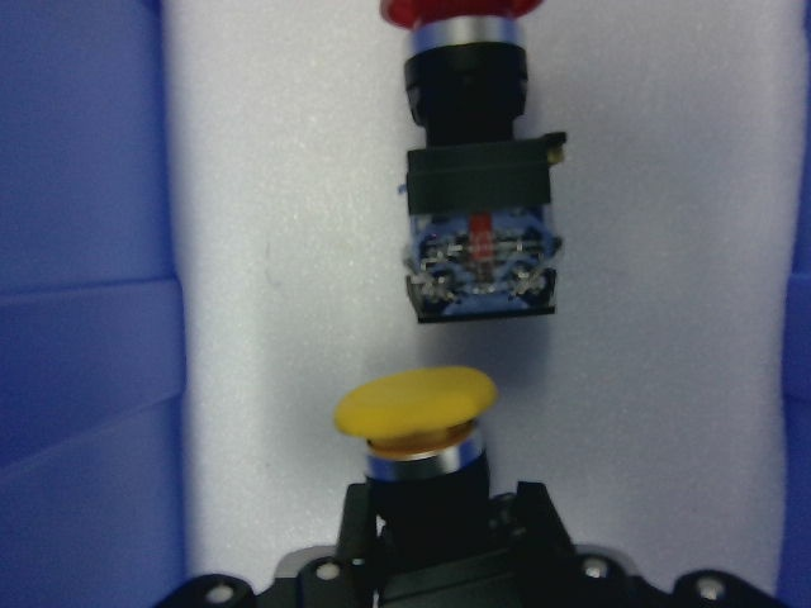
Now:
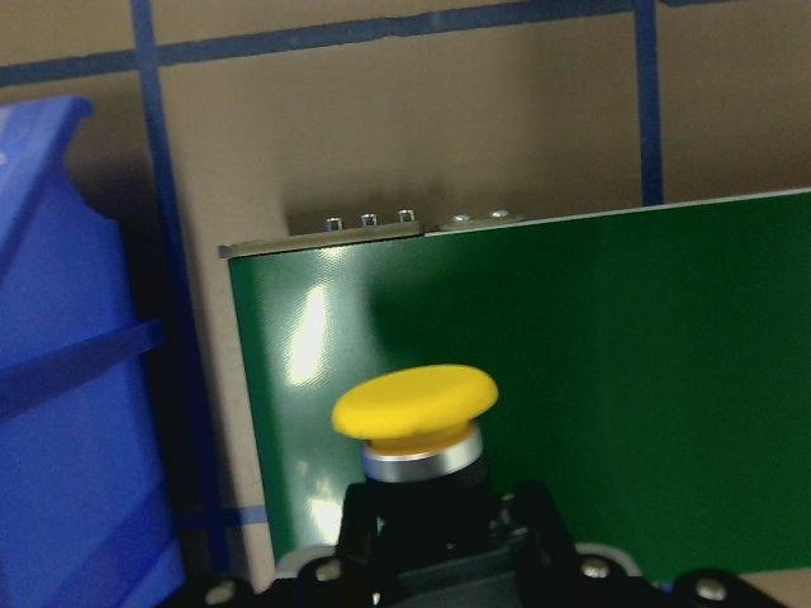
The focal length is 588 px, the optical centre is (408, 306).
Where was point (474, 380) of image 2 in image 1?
moved
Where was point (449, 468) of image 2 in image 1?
moved
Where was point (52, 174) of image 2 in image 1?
out of view
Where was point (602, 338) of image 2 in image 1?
out of view
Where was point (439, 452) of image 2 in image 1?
moved
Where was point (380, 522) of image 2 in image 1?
moved
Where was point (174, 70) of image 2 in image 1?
out of view
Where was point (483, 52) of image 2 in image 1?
out of view
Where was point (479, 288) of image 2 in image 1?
out of view
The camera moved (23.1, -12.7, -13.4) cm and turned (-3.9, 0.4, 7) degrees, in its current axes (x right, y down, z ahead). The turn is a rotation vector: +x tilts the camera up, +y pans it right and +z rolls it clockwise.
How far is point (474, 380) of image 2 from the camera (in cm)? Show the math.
Same point in image 1: it moved, so can't triangulate
Depth by eye ~ 15.1 cm
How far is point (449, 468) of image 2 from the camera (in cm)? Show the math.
Same point in image 1: it moved, so can't triangulate
Depth by eye ~ 13.7 cm
